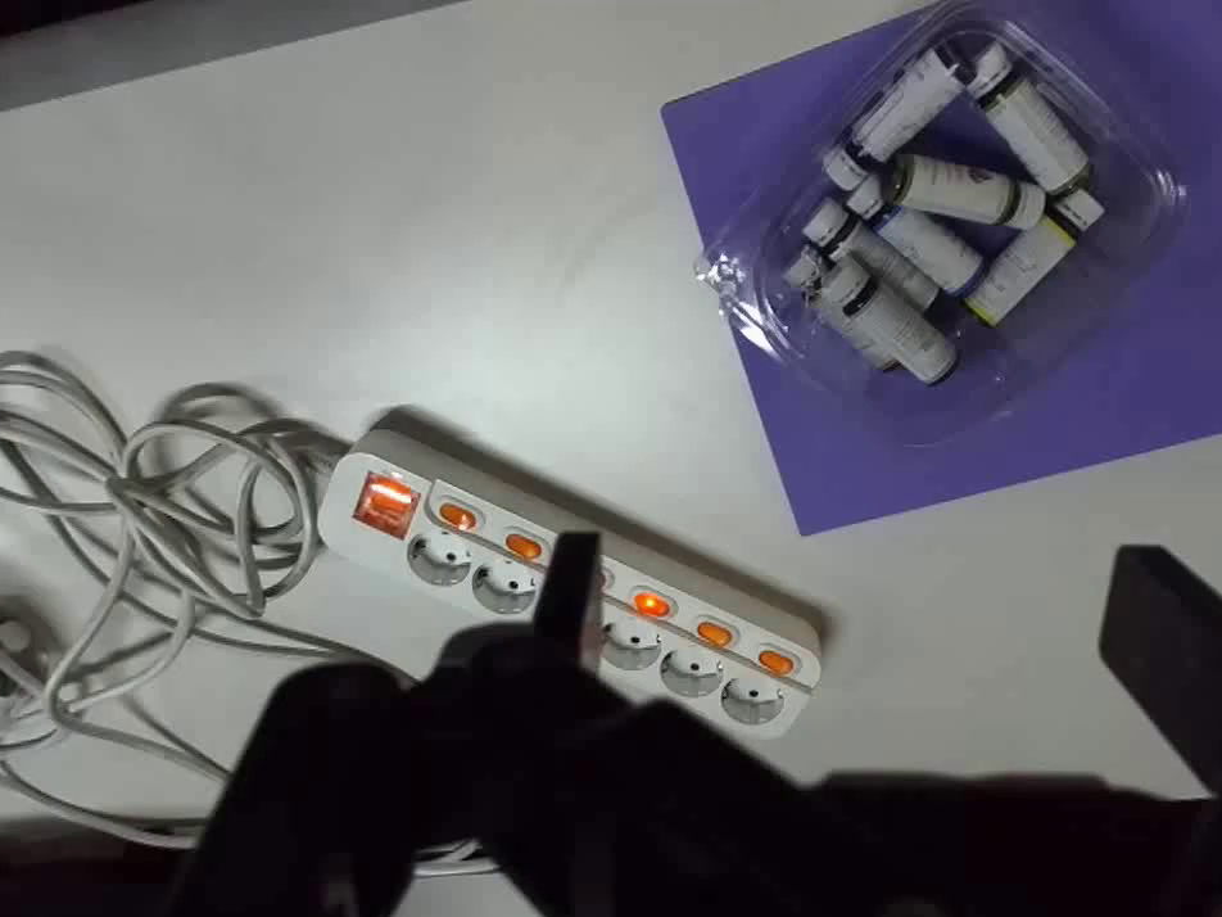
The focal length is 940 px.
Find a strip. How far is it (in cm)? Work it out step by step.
Location: (678, 587)
Edge pixels: (339, 462), (816, 692)
Size in the image = √((816 - 339)² + (692 - 462)²) = 530 px
Actual size ≈ 31.5 cm
Distance from the camera = focal length × actual size / size in the image = 940 × 31.5 / 530 = 55.9 cm
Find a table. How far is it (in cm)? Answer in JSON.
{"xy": [575, 373], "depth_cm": 54.6}
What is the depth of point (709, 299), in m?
0.520
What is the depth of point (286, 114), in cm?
50.0
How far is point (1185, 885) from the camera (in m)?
0.073
